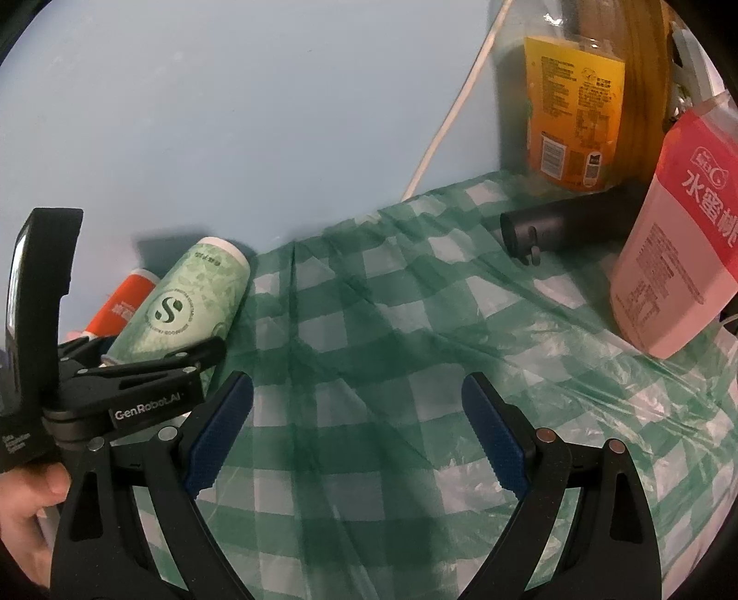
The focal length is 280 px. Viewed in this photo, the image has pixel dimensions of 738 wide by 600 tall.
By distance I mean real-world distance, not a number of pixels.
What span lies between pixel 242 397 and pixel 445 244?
0.564 ft

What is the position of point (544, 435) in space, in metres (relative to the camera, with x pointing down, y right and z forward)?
(0.042, 0.057, 0.066)

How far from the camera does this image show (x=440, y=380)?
0.155 m

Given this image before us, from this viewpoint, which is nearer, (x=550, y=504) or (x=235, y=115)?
(x=550, y=504)

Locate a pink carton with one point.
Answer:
(677, 231)

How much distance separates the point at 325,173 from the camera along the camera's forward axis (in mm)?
221

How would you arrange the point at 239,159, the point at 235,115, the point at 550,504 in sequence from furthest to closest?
the point at 239,159 → the point at 235,115 → the point at 550,504

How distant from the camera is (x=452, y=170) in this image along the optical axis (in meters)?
0.237

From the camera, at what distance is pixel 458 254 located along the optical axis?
0.195 meters

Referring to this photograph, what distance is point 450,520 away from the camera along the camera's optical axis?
0.109 meters

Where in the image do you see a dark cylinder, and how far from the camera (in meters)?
(554, 225), 0.159 meters

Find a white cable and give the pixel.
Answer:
(455, 107)

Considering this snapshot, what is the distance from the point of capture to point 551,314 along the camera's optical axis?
15.0cm

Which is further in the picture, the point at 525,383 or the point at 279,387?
the point at 279,387

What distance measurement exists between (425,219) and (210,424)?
0.214 metres

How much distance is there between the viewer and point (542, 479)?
5.0cm

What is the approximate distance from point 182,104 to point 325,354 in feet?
0.702

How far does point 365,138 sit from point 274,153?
7.3 centimetres

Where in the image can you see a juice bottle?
[575,106]

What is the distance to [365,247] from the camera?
23.2 centimetres

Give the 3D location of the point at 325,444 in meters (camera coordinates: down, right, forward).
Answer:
(0.086, -0.019, 0.153)
